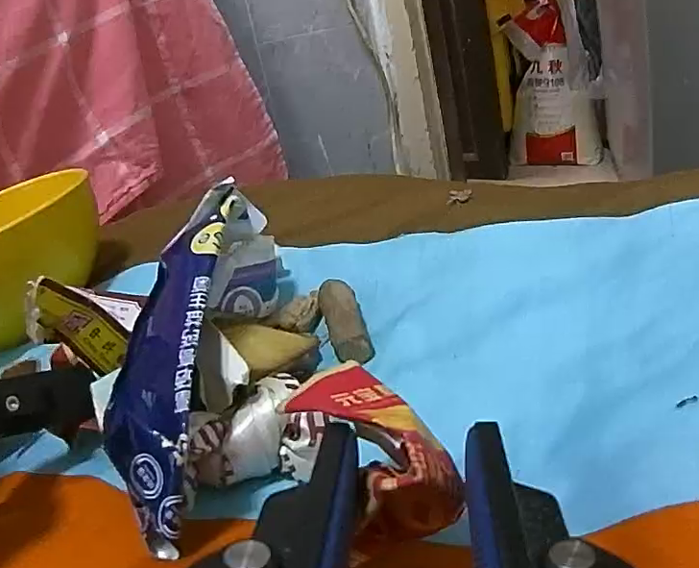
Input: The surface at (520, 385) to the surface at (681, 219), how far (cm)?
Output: 9.9
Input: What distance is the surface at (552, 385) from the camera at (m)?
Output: 0.163
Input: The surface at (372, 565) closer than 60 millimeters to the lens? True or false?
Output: False.
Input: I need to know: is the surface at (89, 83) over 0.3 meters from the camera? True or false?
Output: True.
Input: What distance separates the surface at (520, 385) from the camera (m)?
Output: 0.168
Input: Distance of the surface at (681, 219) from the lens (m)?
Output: 0.200
